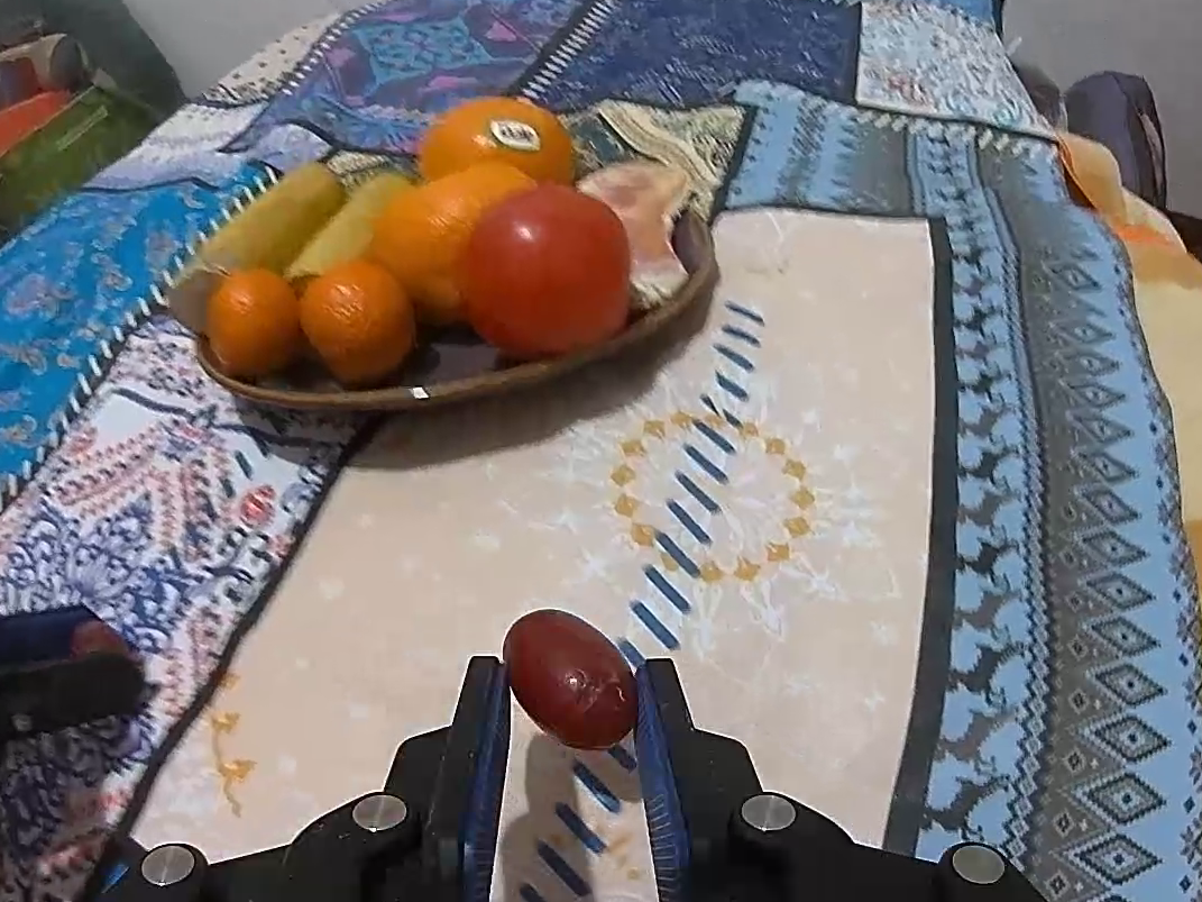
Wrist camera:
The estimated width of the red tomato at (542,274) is 1.8 inches.
